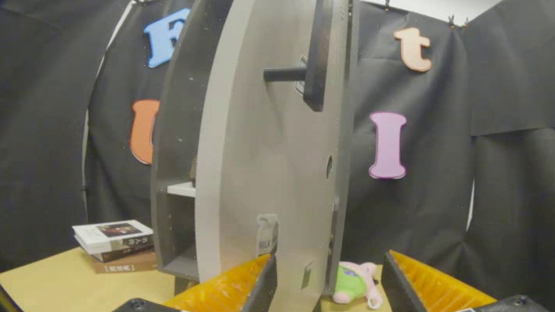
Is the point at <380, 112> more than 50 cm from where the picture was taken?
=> yes
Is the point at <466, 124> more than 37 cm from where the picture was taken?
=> yes
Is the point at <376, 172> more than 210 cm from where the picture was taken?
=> no
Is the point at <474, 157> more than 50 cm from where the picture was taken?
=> yes
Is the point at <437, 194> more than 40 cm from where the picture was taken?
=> yes
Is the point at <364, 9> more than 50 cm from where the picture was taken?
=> yes
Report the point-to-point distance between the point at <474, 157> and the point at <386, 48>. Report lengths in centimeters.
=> Estimated: 68.5 cm.
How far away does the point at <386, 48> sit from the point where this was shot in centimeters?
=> 95.0 cm from the camera.
